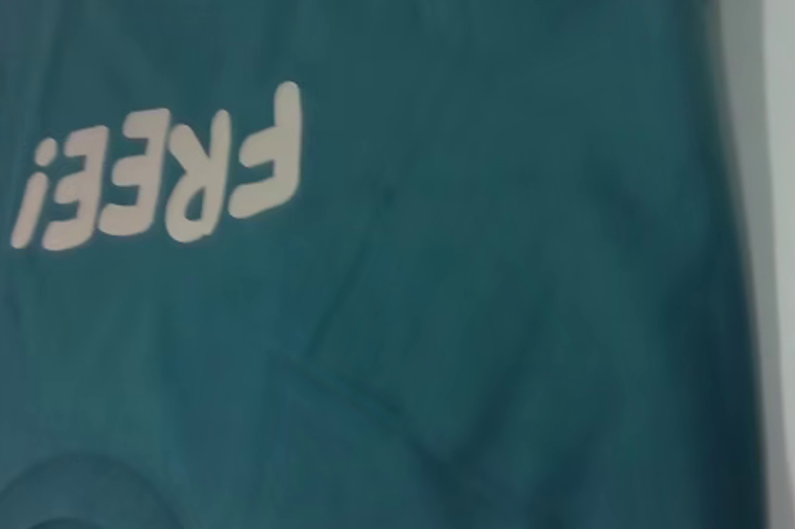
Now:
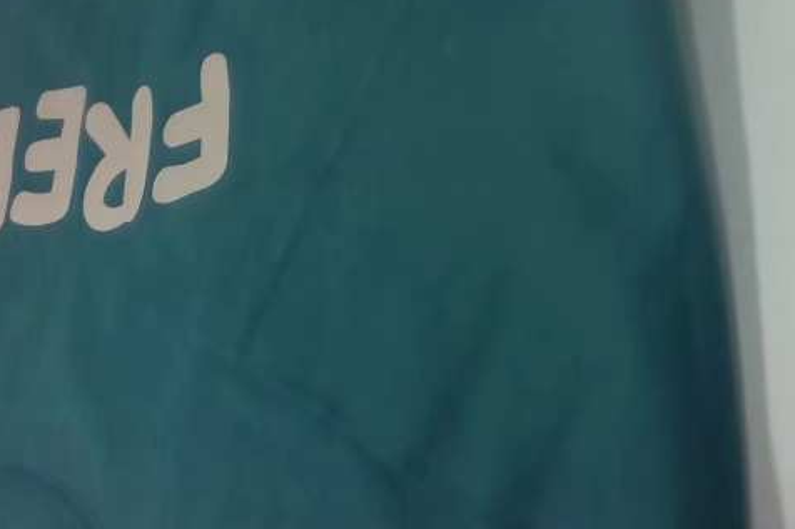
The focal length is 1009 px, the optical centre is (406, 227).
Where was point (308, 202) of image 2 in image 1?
[371, 220]
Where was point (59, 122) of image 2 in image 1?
[144, 141]
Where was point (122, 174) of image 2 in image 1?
[202, 190]
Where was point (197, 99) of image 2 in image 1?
[271, 123]
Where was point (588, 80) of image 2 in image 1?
[628, 117]
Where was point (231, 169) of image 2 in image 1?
[302, 188]
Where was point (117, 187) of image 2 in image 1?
[197, 202]
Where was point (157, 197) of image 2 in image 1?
[234, 212]
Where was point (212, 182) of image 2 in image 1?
[285, 200]
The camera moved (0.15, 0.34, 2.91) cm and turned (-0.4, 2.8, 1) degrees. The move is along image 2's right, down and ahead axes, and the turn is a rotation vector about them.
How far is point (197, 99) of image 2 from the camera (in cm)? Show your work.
Same point in image 1: (271, 123)
Lens distortion: small
Without the rotation = (271, 123) rotated by (0.4, -2.8, -1) degrees = (218, 118)
Parallax in x = 218 − 197 = 21 px
Pixels from centre = 218 − 406 = -188 px
Depth = (focal length × move right − pixels from centre × move ahead) / parallax = (1009 × 0.15 − (-188) × 2.91) / 21 = (151.35 − (-547.08)) / 21 = 698.43 / 21 = 33.3 cm
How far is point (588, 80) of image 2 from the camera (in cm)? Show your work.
Same point in image 1: (628, 117)
Lens distortion: small
Without the rotation = (628, 117) rotated by (0.4, -2.8, -1) degrees = (575, 108)
Parallax in y = 108 − 80 = 28 px
Pixels from centre = 108 − 227 = -119 px
Depth = (focal length × move down − pixels from centre × move ahead) / parallax = (1009 × 0.34 − (-119) × 2.91) / 28 = (343.06 − (-346.29)) / 28 = 689.35 / 28 = 24.6 cm
